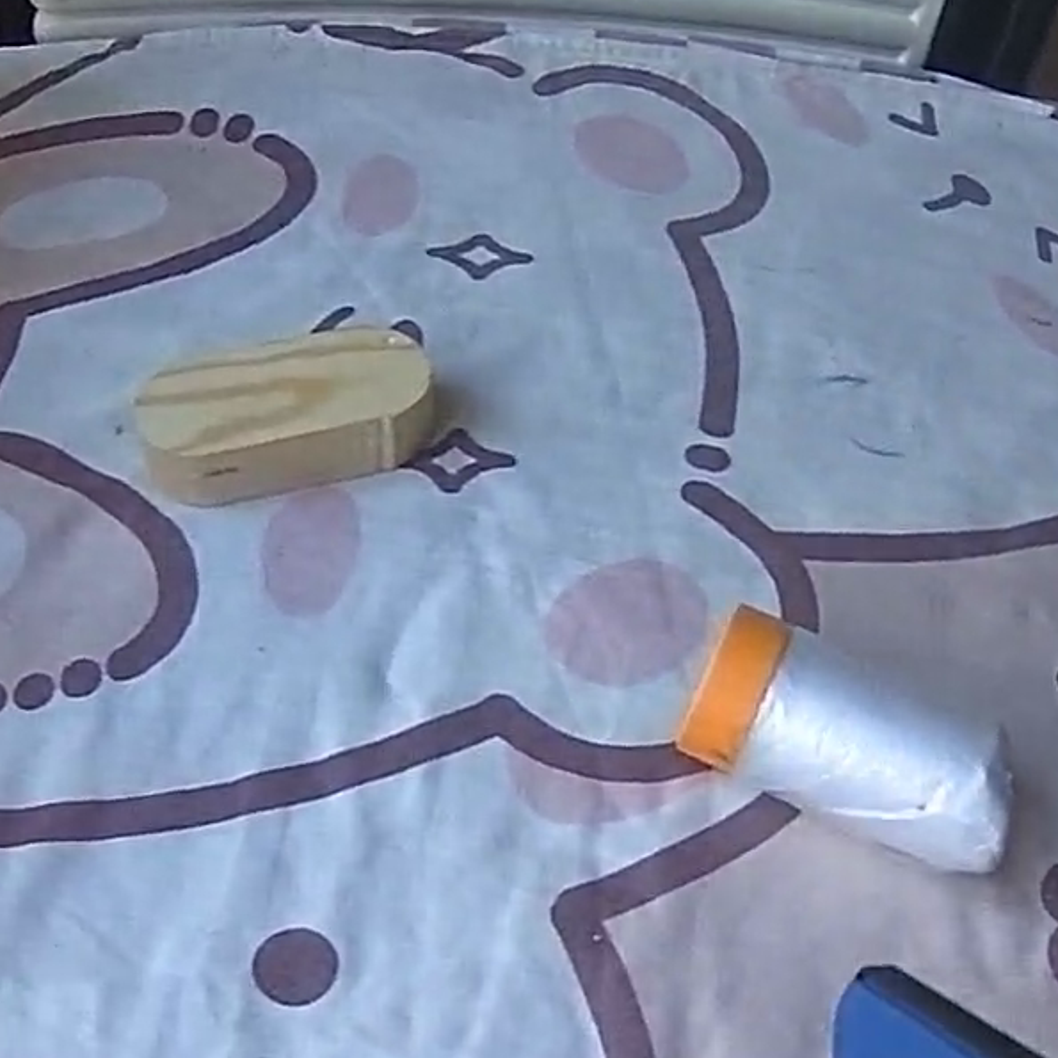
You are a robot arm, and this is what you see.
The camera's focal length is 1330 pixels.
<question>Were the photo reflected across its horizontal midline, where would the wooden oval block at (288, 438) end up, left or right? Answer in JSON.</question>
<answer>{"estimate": "left"}</answer>
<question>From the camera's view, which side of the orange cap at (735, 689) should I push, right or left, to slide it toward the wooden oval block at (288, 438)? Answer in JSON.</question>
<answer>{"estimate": "right"}</answer>
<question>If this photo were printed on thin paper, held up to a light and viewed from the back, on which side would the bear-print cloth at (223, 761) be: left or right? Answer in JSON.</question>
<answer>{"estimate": "right"}</answer>
